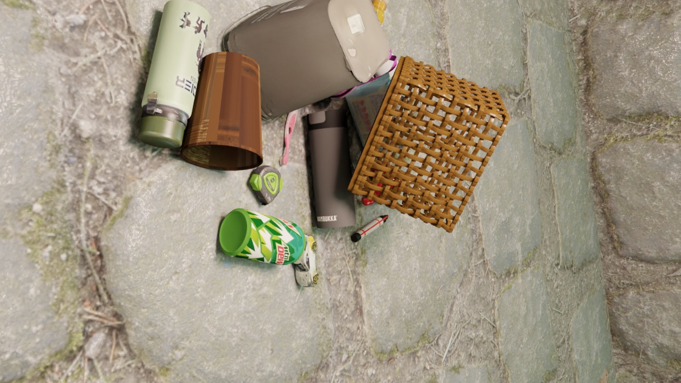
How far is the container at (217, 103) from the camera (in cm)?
92.8
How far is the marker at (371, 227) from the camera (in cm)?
129.7
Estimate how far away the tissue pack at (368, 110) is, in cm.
127.2
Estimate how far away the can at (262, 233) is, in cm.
99.1
